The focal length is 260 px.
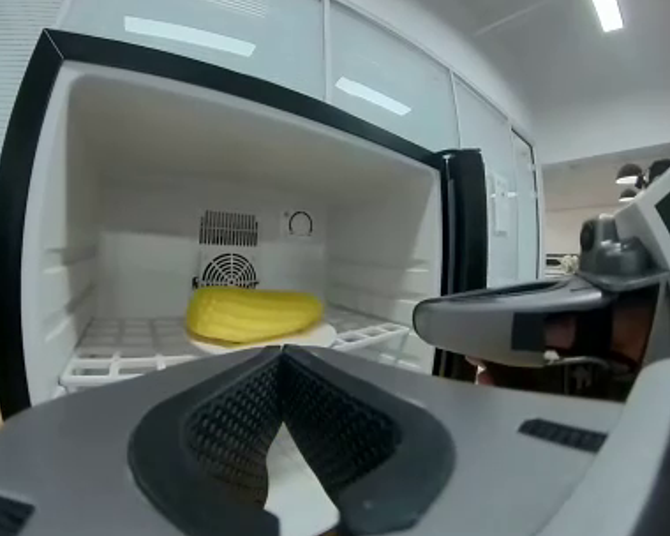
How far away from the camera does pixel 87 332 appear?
19.1 centimetres

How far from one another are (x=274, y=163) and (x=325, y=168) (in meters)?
0.056

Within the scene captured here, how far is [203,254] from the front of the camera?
0.322 m

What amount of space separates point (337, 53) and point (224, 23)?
0.541 meters

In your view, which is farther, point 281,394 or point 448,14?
point 448,14

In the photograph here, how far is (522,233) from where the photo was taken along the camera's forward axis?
2508mm

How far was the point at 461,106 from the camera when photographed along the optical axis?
5.478ft

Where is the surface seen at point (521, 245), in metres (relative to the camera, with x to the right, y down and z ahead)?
(1.852, -0.157, 2.475)

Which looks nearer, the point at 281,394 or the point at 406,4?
the point at 281,394

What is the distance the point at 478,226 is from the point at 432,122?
145.7 centimetres

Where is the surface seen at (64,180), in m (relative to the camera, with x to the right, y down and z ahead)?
(-0.156, -0.045, 0.100)

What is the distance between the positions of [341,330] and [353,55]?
1.323 metres

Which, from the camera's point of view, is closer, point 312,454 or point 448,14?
point 312,454

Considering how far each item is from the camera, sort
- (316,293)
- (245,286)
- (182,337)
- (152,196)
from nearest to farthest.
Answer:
1. (182,337)
2. (152,196)
3. (245,286)
4. (316,293)

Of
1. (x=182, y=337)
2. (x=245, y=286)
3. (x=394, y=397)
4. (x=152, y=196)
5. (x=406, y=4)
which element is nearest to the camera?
(x=394, y=397)

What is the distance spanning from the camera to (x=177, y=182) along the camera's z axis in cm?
28.5

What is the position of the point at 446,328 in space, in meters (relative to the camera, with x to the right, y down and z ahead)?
(0.060, 0.033, 0.142)

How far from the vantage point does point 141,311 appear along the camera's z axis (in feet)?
0.902

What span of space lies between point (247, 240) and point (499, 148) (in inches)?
101.37

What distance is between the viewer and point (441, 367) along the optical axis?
31.8 cm

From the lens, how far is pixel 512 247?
228.5cm

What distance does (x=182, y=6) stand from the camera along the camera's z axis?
0.571 m

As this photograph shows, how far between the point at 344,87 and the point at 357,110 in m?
0.119
